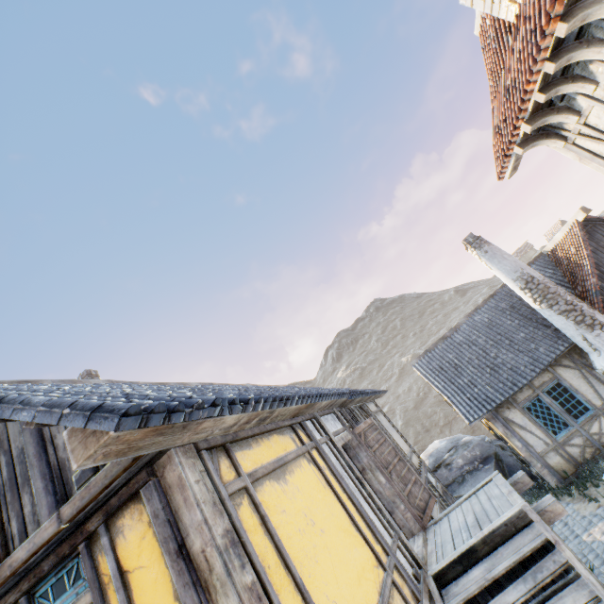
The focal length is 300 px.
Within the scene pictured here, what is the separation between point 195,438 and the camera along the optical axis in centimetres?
256

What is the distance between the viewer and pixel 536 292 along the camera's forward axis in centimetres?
1052

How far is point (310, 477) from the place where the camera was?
410cm

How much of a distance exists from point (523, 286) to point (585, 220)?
10.5ft

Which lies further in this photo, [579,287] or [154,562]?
[579,287]

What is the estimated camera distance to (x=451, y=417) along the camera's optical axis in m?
40.2

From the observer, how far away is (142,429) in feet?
6.07

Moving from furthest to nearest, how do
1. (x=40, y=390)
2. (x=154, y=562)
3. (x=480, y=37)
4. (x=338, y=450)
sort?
(x=480, y=37)
(x=338, y=450)
(x=40, y=390)
(x=154, y=562)

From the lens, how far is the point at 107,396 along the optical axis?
2.52m

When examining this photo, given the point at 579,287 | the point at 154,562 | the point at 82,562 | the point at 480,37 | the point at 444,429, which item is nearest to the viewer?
the point at 154,562

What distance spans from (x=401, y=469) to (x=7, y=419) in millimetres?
7074

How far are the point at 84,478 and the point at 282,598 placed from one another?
1843 millimetres

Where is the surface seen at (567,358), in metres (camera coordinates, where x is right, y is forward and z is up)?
(9.38, 10.66, -1.98)

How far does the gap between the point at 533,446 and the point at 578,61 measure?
1125 centimetres

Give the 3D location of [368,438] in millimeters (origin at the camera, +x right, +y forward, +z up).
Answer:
(1532, 6953, -3140)

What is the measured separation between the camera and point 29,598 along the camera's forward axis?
2682mm

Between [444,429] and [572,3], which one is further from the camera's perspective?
[444,429]

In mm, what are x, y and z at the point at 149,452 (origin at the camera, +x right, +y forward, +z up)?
(-1096, 2172, -1083)

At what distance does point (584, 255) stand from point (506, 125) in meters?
8.29

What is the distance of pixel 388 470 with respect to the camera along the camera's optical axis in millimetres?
6504

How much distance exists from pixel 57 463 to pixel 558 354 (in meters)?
13.5

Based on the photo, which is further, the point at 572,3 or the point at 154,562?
the point at 572,3

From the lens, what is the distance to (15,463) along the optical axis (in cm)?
282
